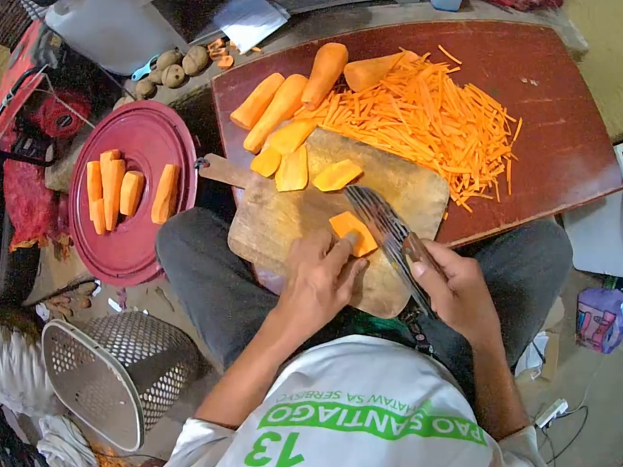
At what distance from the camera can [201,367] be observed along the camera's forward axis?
0.881 m

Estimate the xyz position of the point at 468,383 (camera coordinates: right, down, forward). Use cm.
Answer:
(24.4, 22.9, 35.7)

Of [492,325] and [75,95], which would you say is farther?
[75,95]

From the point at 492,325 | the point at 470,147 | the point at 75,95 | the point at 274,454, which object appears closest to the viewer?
the point at 274,454

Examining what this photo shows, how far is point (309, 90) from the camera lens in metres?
0.425

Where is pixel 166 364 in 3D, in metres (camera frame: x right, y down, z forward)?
(-0.426, 0.369, 0.700)

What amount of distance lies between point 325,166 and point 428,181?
15.6cm

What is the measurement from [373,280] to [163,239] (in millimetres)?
353

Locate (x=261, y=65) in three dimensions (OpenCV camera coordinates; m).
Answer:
(-0.094, -0.316, 0.474)

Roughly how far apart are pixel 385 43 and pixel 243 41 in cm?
32.1

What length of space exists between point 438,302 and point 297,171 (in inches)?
10.59

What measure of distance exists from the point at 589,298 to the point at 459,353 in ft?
2.896

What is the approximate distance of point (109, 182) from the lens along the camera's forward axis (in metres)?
0.533

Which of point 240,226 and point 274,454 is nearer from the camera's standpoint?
point 274,454

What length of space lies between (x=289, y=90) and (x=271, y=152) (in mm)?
111

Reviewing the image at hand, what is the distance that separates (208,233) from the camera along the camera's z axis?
46.2 centimetres

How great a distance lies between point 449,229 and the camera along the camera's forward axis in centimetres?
41.9

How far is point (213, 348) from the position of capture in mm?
429

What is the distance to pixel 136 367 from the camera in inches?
22.78

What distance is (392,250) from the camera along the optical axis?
0.396 m

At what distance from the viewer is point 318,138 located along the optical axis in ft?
1.417

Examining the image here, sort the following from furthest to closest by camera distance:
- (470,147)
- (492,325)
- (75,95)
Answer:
(75,95)
(470,147)
(492,325)
